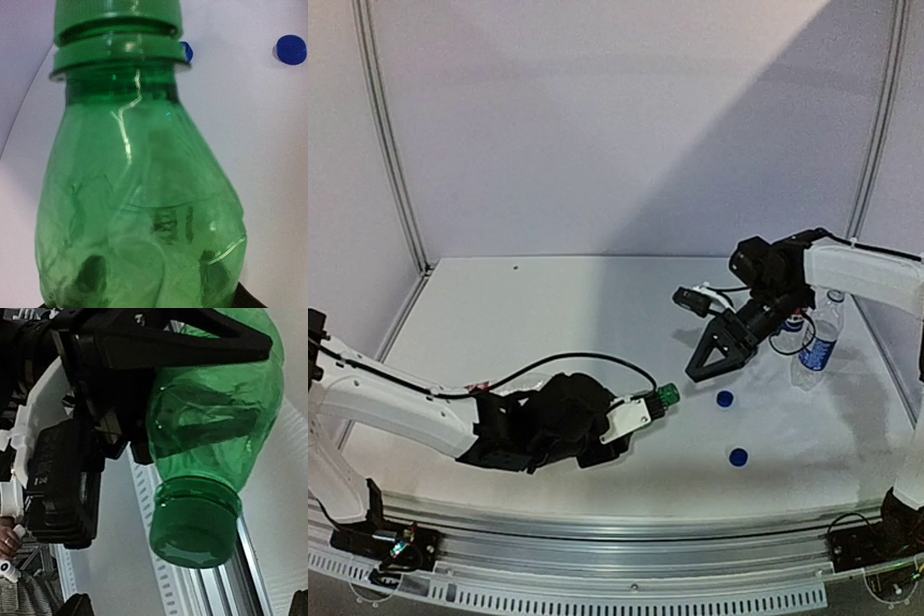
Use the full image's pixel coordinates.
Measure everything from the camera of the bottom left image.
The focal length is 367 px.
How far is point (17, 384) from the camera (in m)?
0.215
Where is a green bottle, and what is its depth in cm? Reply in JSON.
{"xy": [218, 415], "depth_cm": 15.0}
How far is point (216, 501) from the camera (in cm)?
12.1
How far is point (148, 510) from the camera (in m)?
0.440
